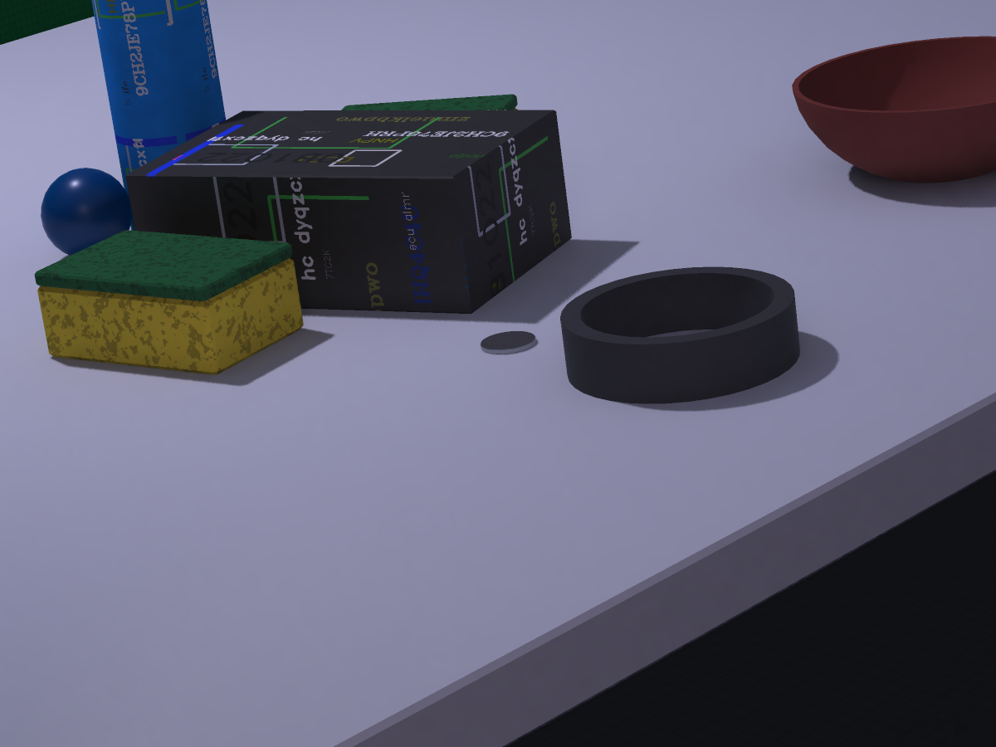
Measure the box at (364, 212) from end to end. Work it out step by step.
Physical size ≈ 19.4 cm
Edge pixels: (132, 212), (568, 212)
Size in the image = 568 − 132 = 436 px
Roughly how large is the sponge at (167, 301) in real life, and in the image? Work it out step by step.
Physical size ≈ 11.2 cm
Edge pixels: (37, 292), (301, 312)
Size in the image = √((301 − 37)² + (312 − 292)²) = 265 px
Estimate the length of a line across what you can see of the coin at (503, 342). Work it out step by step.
Physical size ≈ 2.3 cm
Edge pixels: (480, 346), (535, 338)
Size in the image = √((535 − 480)² + (346 − 338)²) = 56 px
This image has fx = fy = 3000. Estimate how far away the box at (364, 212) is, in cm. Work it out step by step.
Depth = focal length × physical size ÷ size in the image = 3000 × 19.4 ÷ 436 = 133.5 cm
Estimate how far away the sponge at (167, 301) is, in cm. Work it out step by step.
Depth = focal length × physical size ÷ size in the image = 3000 × 11.2 ÷ 265 = 126.8 cm
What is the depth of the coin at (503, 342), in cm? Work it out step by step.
Depth = focal length × physical size ÷ size in the image = 3000 × 2.3 ÷ 56 = 123.2 cm
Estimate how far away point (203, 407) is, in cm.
120.0
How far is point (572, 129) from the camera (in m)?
1.54
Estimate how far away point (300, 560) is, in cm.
103.5
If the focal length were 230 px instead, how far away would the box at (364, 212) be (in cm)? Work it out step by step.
Depth = focal length × physical size ÷ size in the image = 230 × 19.4 ÷ 436 = 10.2 cm
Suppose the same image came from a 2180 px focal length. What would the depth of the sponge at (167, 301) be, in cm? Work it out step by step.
Depth = focal length × physical size ÷ size in the image = 2180 × 11.2 ÷ 265 = 92.1 cm
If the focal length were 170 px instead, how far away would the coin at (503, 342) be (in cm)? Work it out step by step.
Depth = focal length × physical size ÷ size in the image = 170 × 2.3 ÷ 56 = 7.0 cm
